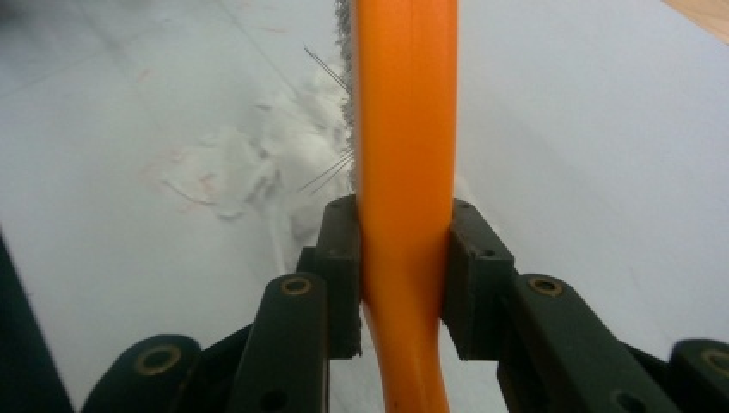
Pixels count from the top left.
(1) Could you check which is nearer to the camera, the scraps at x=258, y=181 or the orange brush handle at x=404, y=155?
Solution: Going with the orange brush handle.
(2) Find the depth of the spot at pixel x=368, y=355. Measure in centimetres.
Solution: It's roughly 19.9 centimetres from the lens.
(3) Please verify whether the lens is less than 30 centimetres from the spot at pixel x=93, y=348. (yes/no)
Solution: Yes
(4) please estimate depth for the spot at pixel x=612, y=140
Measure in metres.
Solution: Depth: 0.255 metres.
